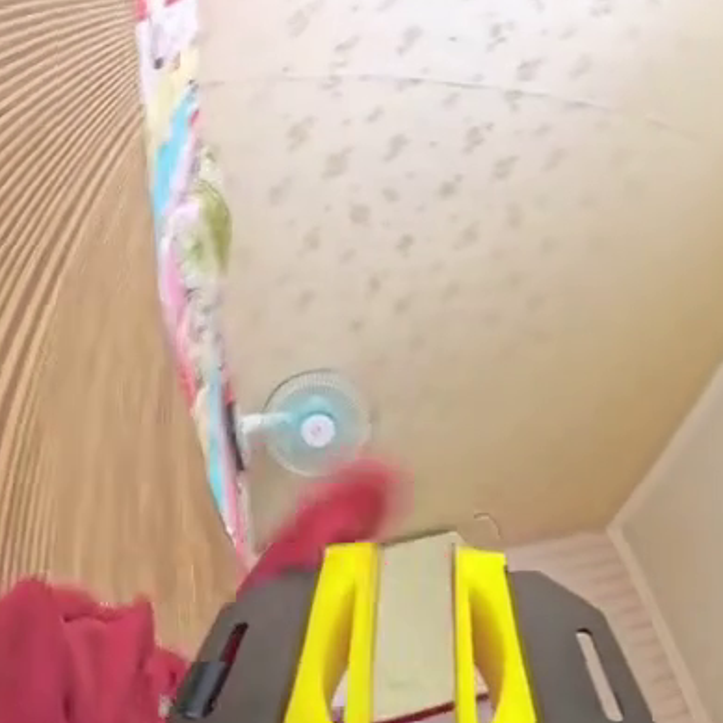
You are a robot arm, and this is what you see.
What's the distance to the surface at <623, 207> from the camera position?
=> Around 2.41 m
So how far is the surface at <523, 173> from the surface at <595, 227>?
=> Around 0.50 m
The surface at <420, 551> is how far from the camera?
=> Around 3.62 m
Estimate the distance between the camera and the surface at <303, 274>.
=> Around 2.37 m
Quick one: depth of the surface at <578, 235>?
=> Around 2.47 m
